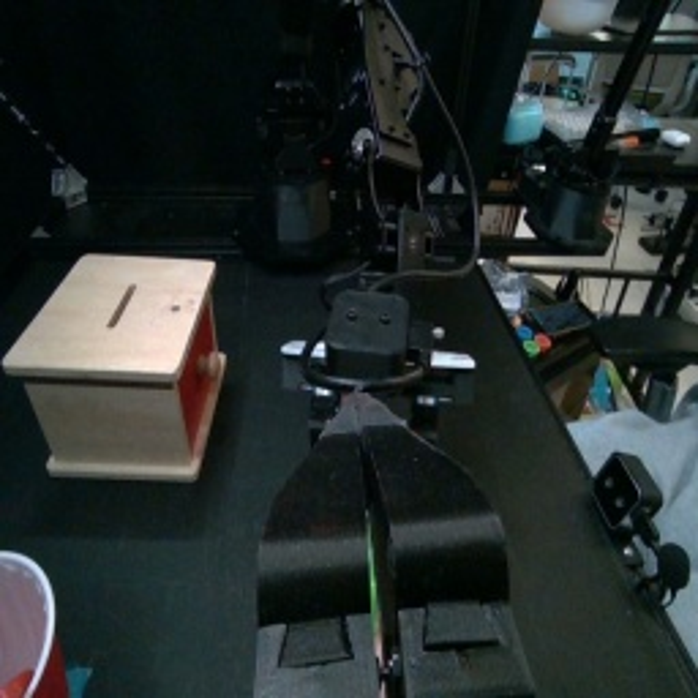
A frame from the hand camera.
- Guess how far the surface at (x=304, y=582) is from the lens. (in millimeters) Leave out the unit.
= 70
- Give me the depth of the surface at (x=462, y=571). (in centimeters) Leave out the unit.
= 7.2
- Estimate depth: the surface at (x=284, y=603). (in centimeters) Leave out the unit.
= 7.0
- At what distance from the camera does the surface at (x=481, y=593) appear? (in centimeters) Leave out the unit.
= 7.2
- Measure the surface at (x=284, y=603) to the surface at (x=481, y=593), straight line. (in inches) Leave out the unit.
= 1.3
